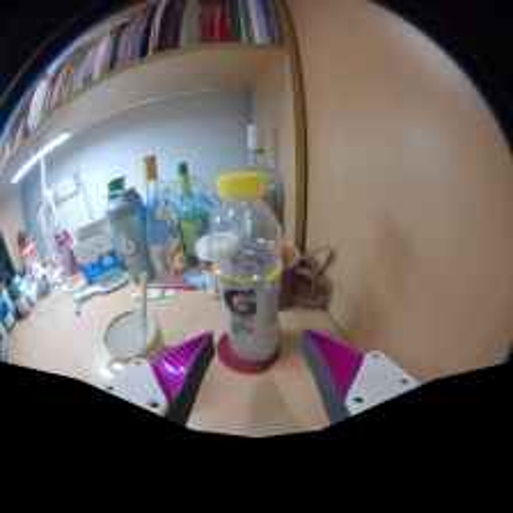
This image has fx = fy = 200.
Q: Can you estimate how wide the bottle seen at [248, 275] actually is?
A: Around 63 millimetres across.
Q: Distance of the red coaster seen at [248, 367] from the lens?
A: Maybe 251 millimetres.
